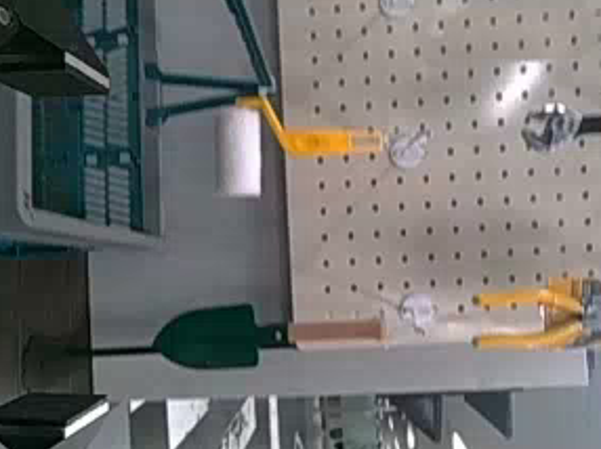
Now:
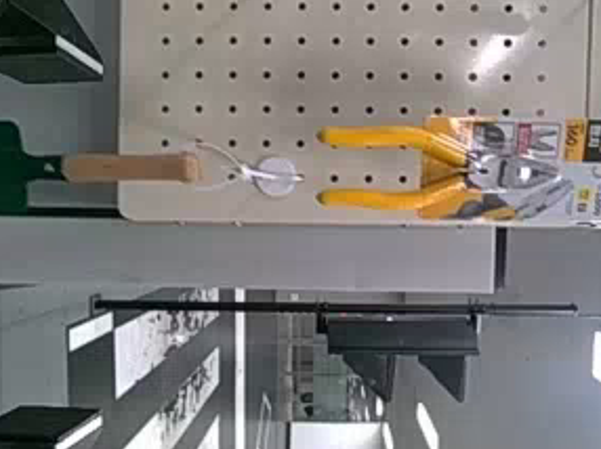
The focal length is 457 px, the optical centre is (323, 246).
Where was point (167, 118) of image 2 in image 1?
[328, 270]
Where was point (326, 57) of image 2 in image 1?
[448, 217]
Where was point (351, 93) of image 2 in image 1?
[469, 243]
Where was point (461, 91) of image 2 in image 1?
[554, 236]
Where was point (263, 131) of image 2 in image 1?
[403, 276]
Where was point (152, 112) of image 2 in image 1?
[316, 266]
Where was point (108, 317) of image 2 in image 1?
hidden
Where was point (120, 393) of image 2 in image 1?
[173, 447]
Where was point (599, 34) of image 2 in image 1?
out of view
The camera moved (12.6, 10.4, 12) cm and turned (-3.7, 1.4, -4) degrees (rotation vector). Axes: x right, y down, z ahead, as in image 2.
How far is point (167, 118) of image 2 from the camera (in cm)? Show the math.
In image 1: (328, 270)
Lens distortion: small
Corrected for the turn = (328, 270) rotated by (3.7, -1.4, 4) degrees = (316, 240)
Shift in x = 316 − 167 = 149 px
Pixels from centre = 316 − 323 = -7 px
Depth = (focal length × move right − pixels from centre × move ahead) ÷ shift = (457 × 12.6 − (-7) × 12) ÷ 149 = (5758.2 − (-84)) ÷ 149 = 5842.2 ÷ 149 = 39.2 cm
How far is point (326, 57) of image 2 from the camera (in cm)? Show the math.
In image 1: (448, 217)
Lens distortion: small
Corrected for the turn = (448, 217) rotated by (3.7, -1.4, 4) degrees = (439, 196)
Shift in y = 196 − 57 = 139 px
Pixels from centre = 196 − 246 = -50 px
Depth = (focal length × move down − pixels from centre × move ahead) ÷ shift = (457 × 10.4 − (-50) × 12) ÷ 139 = (4752.8 − (-600)) ÷ 139 = 5352.8 ÷ 139 = 38.5 cm
